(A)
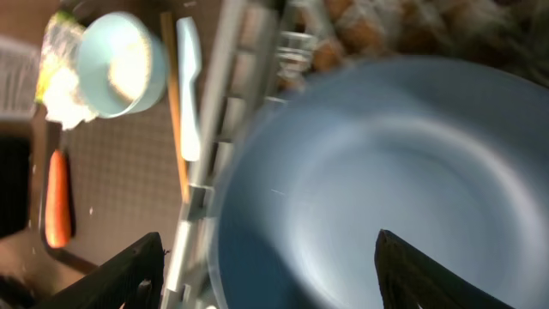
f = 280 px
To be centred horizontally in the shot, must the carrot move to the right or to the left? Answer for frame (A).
Right.
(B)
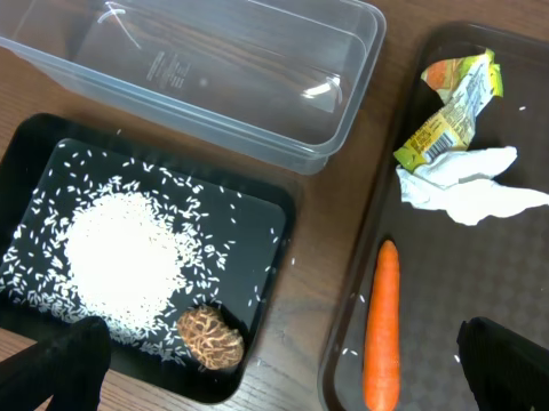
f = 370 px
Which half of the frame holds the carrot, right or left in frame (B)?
Right.
